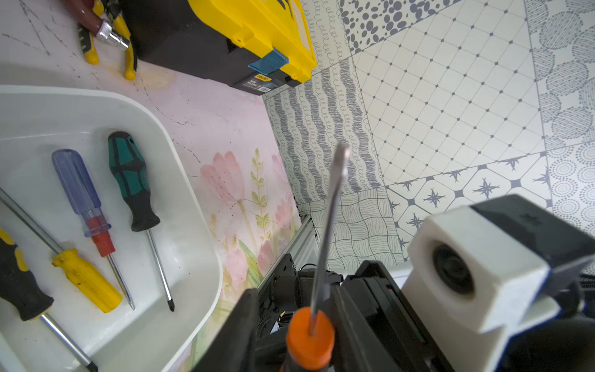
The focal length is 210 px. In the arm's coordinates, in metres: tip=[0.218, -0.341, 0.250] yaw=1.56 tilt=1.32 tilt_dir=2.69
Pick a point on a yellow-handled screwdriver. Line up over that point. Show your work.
Yellow-handled screwdriver: pixel (90, 282)
Going straight down, the gripper lands at: (293, 299)
Error right in the picture ≈ -0.010 m
Error up in the picture ≈ 0.025 m
Picture right, in the arm's axes = (cos(yaw), sin(yaw)) = (cos(1.56), sin(1.56)) = (0.011, 1.000)
Picture up, in the arm's axes = (-sin(yaw), cos(yaw)) = (-1.000, 0.011)
Move = error right × picture right + error up × picture up = -0.010 × (0.011, 1.000) + 0.025 × (-1.000, 0.011) = (-0.025, -0.010) m
Goal = tip + move = (0.218, -0.341) + (-0.025, -0.010) = (0.193, -0.351) m
Distance to move = √((-0.025)² + (-0.010)²) = 0.027 m
Lined up before the move (within 0.02 m)? 0.027 ≥ 0.02, so no
